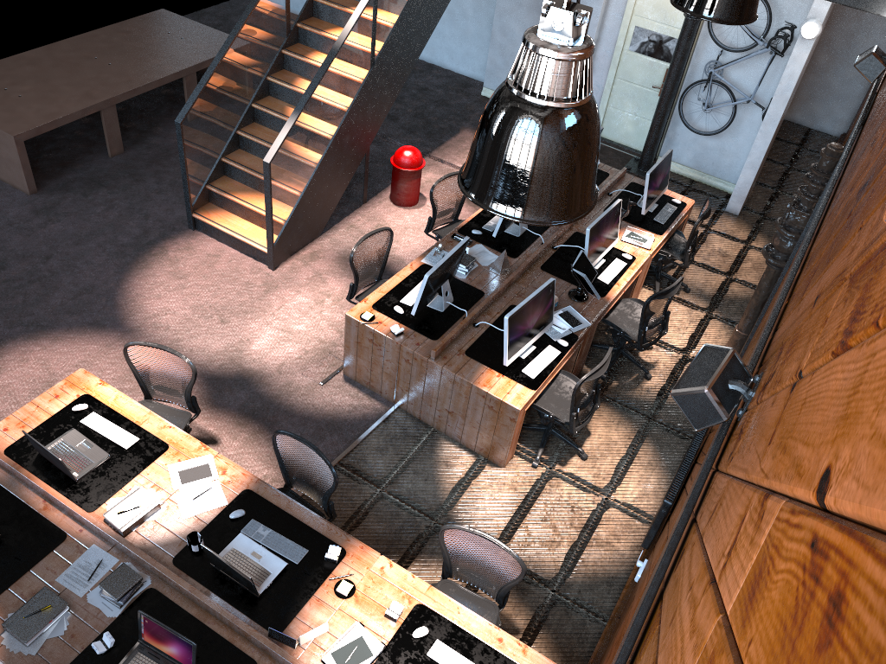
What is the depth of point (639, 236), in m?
7.89
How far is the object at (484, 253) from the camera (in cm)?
743.6
